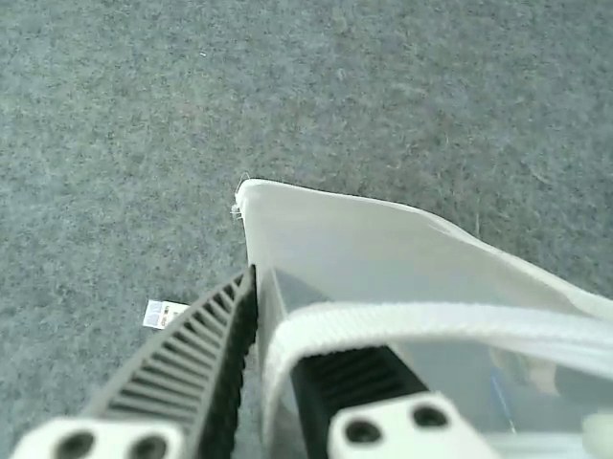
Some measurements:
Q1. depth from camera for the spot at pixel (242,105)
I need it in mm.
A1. Approximately 325 mm

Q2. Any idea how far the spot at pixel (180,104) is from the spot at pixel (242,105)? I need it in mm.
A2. Approximately 45 mm

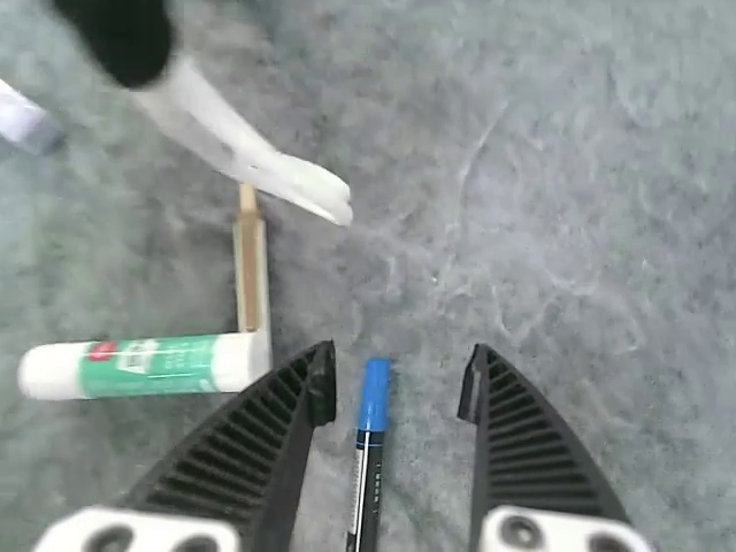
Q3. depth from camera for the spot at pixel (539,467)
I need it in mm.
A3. Approximately 92 mm

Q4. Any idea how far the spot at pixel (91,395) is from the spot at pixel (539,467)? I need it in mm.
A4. Approximately 154 mm

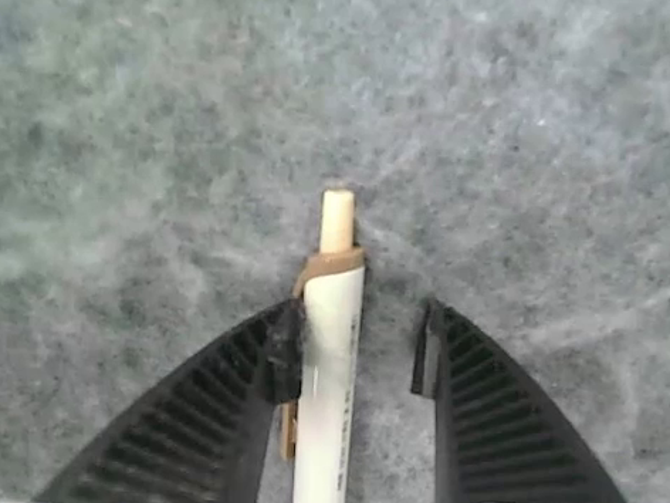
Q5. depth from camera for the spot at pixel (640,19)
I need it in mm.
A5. Approximately 115 mm

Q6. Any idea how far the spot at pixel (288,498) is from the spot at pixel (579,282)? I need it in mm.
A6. Approximately 85 mm

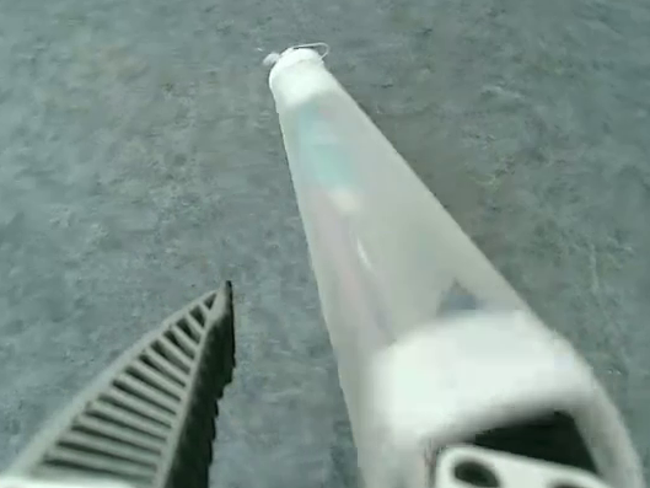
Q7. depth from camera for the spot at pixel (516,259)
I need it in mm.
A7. Approximately 284 mm

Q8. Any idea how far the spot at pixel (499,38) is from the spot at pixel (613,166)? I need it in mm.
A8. Approximately 98 mm

